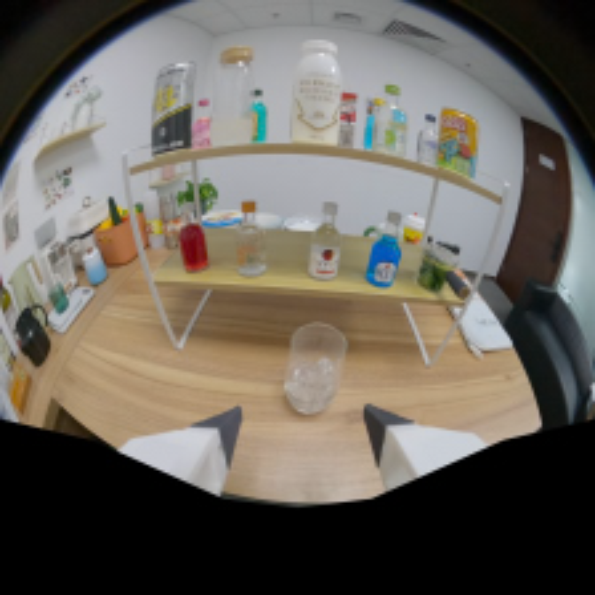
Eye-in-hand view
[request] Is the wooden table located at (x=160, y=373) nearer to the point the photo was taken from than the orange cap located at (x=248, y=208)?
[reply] No
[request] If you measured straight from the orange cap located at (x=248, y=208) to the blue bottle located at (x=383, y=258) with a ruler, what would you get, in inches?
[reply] 6.9 inches
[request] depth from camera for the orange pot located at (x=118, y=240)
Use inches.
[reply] 22.4 inches
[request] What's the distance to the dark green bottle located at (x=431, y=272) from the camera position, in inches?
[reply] 11.1 inches
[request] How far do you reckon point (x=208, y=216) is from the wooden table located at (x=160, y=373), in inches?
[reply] 20.3 inches
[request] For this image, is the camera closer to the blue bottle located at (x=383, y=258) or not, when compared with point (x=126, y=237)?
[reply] Yes
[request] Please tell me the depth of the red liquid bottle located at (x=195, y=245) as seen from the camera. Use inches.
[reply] 11.2 inches
